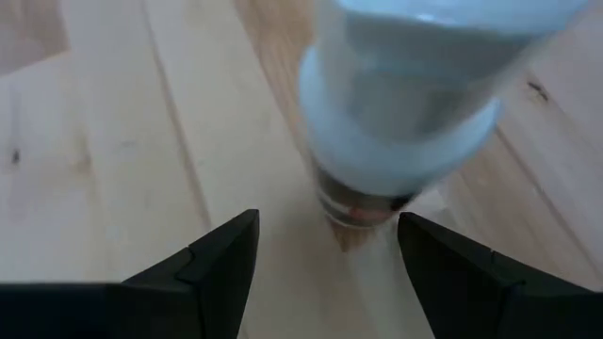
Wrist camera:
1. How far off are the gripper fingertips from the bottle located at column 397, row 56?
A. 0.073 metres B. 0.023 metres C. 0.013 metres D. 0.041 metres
A.
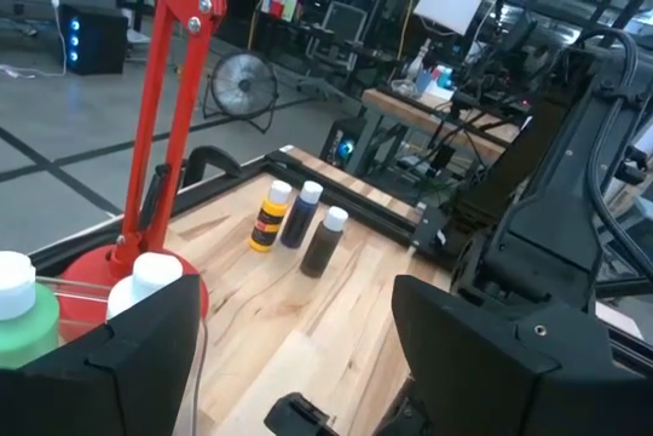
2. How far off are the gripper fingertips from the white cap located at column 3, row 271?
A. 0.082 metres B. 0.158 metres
B.
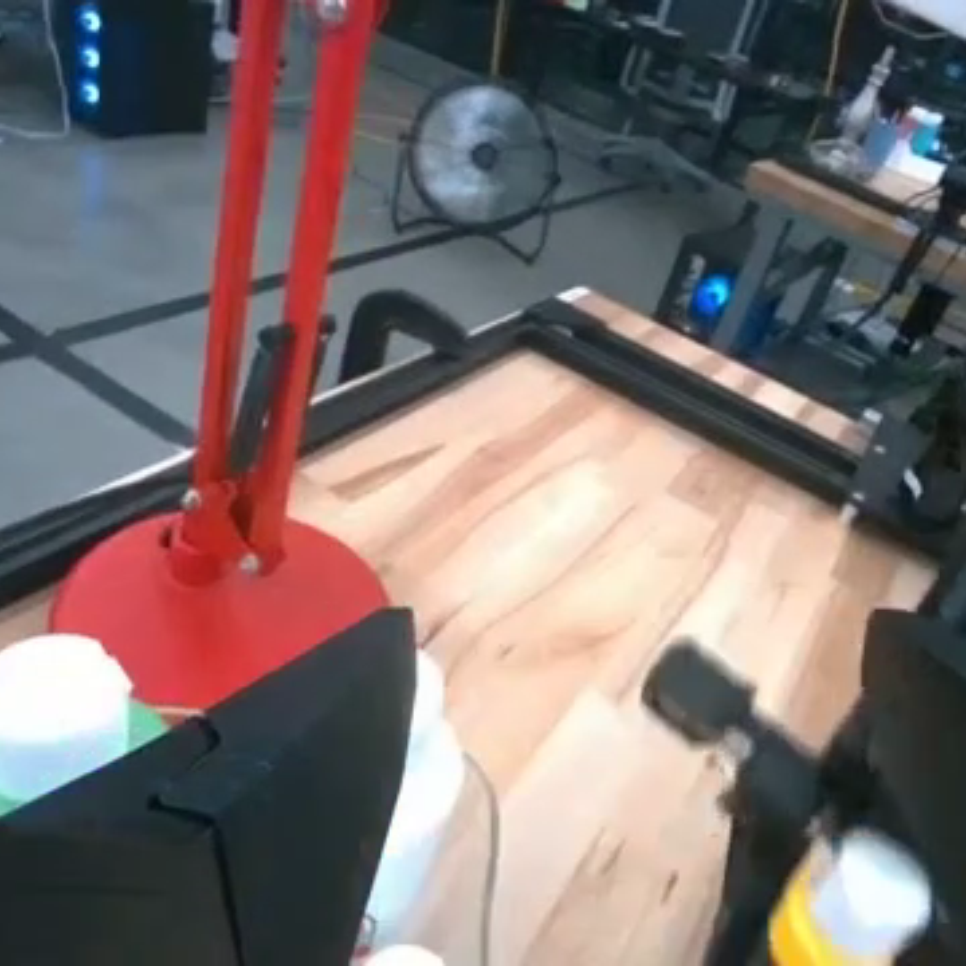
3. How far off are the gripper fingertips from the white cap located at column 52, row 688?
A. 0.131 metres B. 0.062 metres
A.
